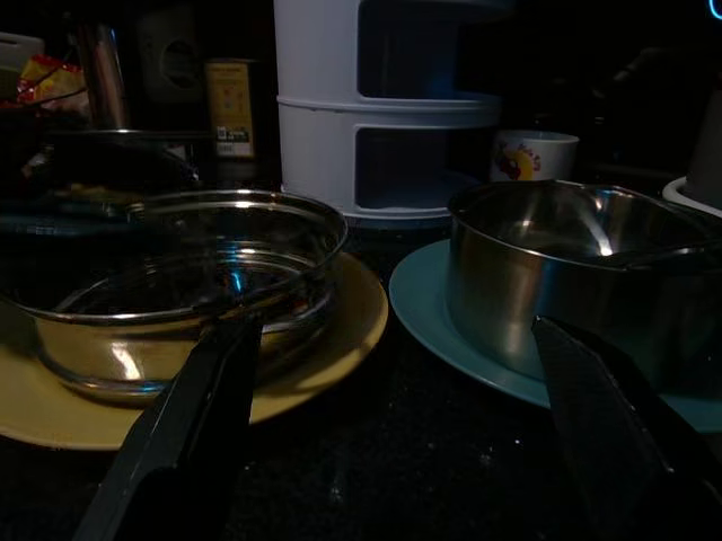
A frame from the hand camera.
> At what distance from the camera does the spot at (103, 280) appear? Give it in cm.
25.7 cm
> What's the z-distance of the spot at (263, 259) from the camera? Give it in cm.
29.6 cm
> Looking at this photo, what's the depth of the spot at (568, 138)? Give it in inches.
19.0 in
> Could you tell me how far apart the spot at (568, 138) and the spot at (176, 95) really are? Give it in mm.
527 mm
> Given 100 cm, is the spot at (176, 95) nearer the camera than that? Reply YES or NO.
YES
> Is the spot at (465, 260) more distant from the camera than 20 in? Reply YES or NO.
NO
